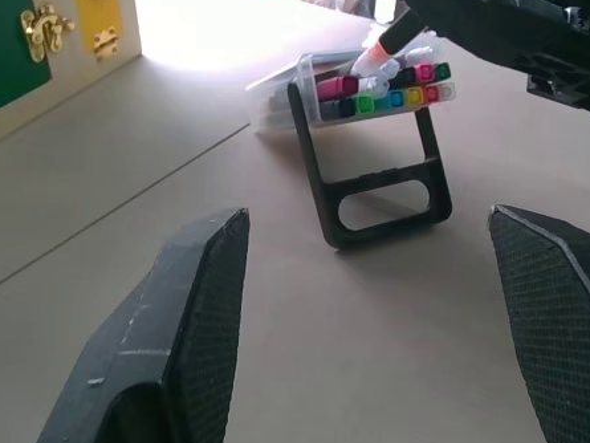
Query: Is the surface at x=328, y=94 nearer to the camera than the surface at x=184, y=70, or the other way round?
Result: surface at x=328, y=94
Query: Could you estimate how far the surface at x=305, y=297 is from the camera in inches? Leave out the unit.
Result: 9.8
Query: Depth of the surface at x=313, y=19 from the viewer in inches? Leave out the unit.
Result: 21.7
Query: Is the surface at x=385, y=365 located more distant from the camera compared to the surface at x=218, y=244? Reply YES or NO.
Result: YES.
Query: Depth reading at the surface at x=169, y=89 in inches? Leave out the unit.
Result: 16.2
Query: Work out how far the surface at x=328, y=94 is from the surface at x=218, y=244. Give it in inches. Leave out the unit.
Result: 7.7
